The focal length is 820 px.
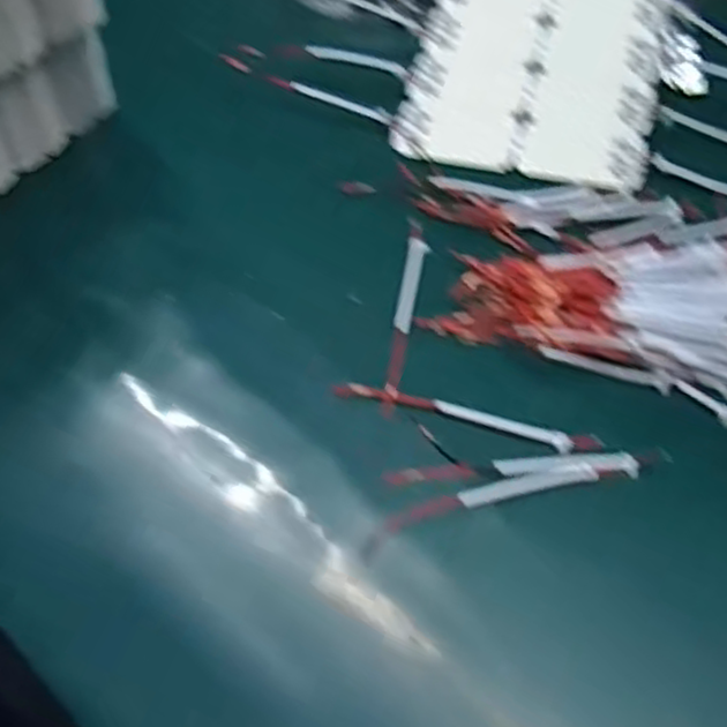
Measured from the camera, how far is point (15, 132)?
57.3 cm

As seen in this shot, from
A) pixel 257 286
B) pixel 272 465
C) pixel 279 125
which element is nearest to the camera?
pixel 272 465

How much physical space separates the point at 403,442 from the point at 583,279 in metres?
0.154

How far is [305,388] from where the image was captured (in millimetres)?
486

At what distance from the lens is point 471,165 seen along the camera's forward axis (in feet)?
1.949

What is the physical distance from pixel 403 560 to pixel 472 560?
0.114 ft

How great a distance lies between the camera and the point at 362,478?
0.450 m

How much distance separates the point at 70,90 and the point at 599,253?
0.388 meters

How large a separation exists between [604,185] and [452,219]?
112mm

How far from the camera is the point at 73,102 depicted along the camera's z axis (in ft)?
1.962

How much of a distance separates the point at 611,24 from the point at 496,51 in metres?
0.091

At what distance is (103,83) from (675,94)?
1.437 ft

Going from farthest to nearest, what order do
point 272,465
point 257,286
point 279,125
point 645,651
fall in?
1. point 279,125
2. point 257,286
3. point 272,465
4. point 645,651

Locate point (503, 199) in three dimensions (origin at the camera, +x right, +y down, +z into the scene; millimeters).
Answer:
(98, -114, 566)

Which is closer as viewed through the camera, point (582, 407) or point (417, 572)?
point (417, 572)

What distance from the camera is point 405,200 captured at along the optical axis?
56.7cm

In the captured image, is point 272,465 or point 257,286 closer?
point 272,465

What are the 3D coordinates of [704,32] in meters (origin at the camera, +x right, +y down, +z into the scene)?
(0.267, -0.259, 0.627)

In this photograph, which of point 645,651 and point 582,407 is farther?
point 582,407

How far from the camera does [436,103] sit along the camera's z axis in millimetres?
619

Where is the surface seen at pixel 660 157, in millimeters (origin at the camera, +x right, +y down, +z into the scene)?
(212, -147, 575)

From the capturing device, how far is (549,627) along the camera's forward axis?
39.6 cm

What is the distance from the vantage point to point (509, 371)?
1.608 feet
